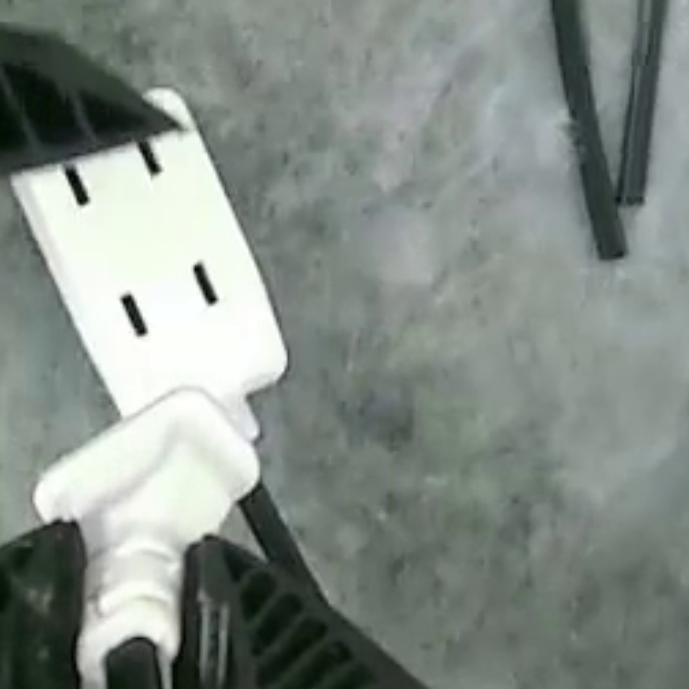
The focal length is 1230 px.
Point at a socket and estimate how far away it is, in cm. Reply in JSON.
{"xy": [146, 263], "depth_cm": 19.0}
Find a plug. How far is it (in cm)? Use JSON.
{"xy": [157, 468], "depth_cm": 14.6}
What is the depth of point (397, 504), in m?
0.223
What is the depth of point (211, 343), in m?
0.191
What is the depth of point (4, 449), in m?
0.209
